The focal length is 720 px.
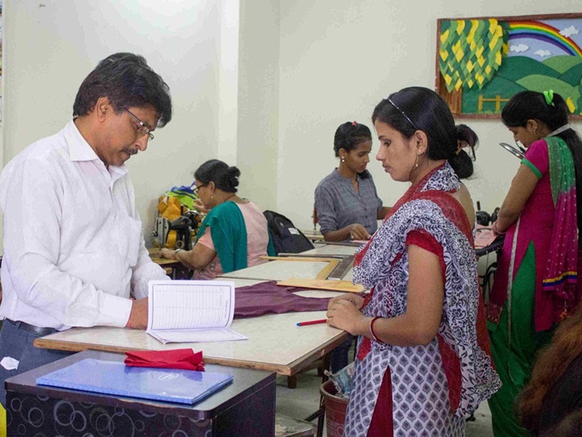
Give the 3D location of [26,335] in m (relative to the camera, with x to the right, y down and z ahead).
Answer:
(-0.70, 0.31, 1.90)

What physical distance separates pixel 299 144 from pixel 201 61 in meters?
1.35

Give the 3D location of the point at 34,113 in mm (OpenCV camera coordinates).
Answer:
(-1420, -581, 3971)

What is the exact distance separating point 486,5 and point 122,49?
313cm

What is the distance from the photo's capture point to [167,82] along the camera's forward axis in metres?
5.31

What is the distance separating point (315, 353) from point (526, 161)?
1.82 meters

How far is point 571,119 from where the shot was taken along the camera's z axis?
19.4 ft

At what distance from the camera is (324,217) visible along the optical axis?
174 inches

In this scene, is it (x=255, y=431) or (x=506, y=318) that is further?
(x=506, y=318)

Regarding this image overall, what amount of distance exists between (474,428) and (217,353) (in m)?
2.52

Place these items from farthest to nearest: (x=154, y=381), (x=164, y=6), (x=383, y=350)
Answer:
(x=164, y=6) > (x=383, y=350) > (x=154, y=381)

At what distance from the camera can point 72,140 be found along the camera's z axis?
193 cm

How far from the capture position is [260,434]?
1610 mm

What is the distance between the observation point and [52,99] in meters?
4.11

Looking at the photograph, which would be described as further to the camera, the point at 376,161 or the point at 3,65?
the point at 376,161

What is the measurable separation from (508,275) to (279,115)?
378 cm

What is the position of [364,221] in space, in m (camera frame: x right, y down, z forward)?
(0.46, 0.02, 4.55)

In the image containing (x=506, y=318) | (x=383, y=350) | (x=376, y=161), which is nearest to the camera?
(x=383, y=350)

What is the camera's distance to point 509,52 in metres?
6.01

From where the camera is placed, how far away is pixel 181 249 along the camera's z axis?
4726 mm

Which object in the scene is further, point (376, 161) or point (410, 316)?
point (376, 161)

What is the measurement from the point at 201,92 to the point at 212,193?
6.32ft

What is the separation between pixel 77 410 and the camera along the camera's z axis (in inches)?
58.0
